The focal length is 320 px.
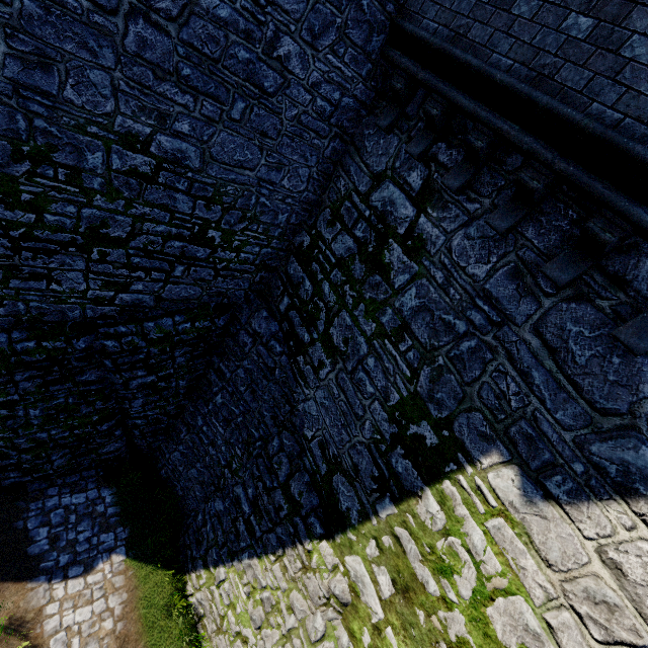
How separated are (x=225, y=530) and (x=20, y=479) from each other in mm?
5665

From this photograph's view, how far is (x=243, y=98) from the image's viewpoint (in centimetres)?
524

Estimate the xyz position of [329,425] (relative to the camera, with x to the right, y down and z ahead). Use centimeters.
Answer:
(12, 217, 690)

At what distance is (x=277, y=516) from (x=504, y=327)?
655 cm

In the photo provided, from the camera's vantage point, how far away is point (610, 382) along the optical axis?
3.57 meters

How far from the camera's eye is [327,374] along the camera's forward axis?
699 cm

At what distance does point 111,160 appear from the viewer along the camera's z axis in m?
5.12

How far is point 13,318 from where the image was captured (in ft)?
21.2

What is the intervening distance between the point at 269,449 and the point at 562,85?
826cm

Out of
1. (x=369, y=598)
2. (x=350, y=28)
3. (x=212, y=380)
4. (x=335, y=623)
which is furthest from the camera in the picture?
(x=212, y=380)

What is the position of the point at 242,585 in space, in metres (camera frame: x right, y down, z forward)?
(-2.04, 6.56, 8.12)

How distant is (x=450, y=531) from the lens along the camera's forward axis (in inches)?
192

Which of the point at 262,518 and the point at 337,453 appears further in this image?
the point at 262,518

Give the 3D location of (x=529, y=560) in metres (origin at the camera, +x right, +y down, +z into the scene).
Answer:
(2.59, 2.99, 4.10)

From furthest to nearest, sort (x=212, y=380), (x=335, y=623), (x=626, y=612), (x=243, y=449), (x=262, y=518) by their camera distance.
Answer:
(x=212, y=380) → (x=243, y=449) → (x=262, y=518) → (x=335, y=623) → (x=626, y=612)

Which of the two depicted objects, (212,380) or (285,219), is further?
(212,380)

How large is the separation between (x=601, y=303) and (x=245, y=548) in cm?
903

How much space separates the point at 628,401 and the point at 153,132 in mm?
7221

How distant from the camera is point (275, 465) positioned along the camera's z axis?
25.7 feet

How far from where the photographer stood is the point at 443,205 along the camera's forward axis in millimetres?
5082

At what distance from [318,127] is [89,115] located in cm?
365

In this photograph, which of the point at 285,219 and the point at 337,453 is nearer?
the point at 337,453

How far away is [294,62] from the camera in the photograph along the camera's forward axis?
5.15 meters
